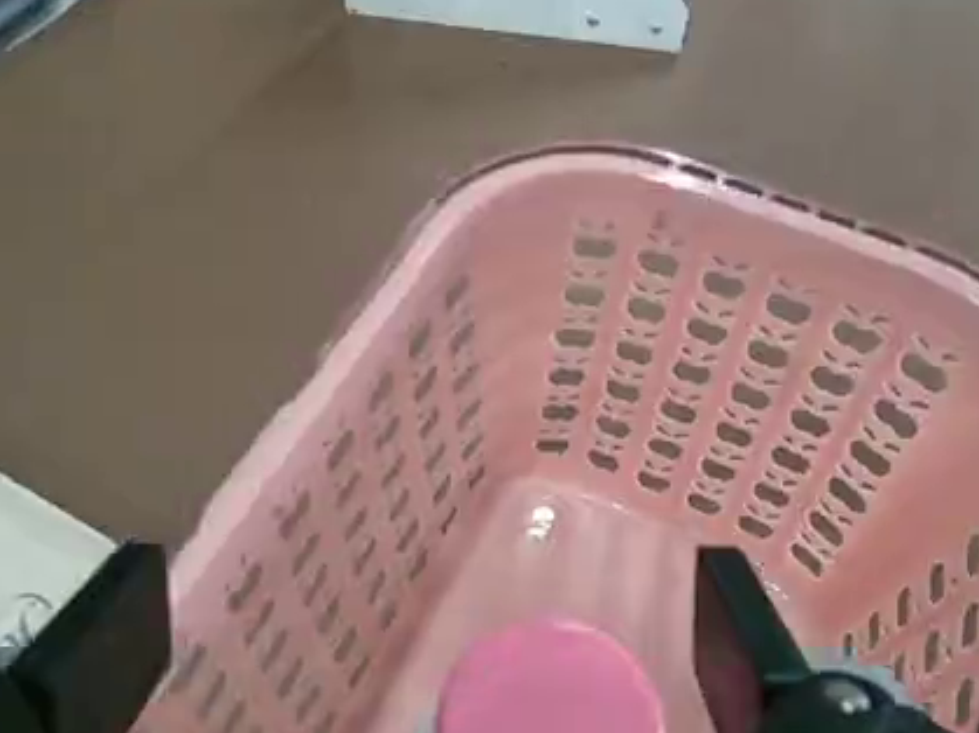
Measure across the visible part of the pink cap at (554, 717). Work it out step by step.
Real size ≈ 3.9 cm
Edges: (438, 717), (662, 717)
Size in pixels = 662 − 438 = 224 px
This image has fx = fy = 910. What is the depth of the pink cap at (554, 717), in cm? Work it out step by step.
Depth = focal length × real size ÷ size in pixels = 910 × 3.9 ÷ 224 = 15.8 cm
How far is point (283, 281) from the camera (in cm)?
48.1
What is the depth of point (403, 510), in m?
0.31
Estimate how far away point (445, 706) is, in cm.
15.7
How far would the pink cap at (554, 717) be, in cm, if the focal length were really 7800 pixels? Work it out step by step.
Depth = focal length × real size ÷ size in pixels = 7800 × 3.9 ÷ 224 = 135.8 cm
